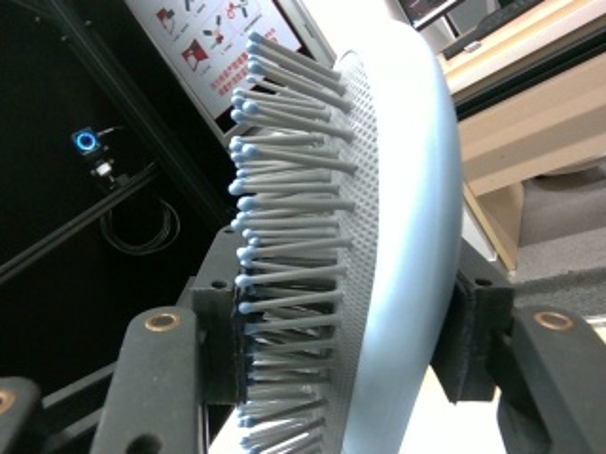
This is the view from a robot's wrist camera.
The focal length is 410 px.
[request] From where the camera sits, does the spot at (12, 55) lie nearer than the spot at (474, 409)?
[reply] No.
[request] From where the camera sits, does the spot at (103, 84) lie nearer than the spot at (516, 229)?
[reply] Yes.
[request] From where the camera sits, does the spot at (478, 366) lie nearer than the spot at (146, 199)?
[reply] Yes.
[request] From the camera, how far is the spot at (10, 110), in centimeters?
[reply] 120 cm.
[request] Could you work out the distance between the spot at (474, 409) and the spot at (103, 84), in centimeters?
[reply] 141 cm.
